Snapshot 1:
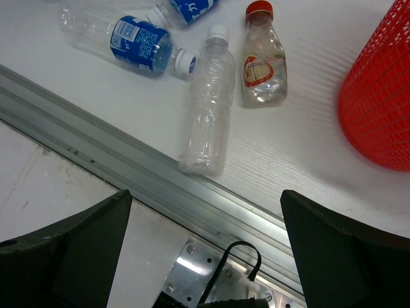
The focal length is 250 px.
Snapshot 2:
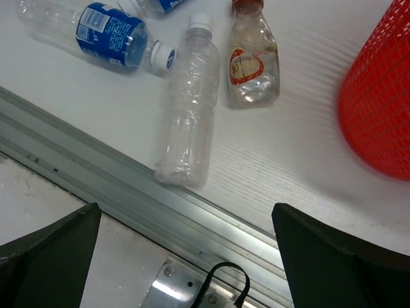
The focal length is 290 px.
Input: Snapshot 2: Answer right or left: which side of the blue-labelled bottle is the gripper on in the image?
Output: right
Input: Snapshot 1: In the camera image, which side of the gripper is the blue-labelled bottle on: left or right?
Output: left
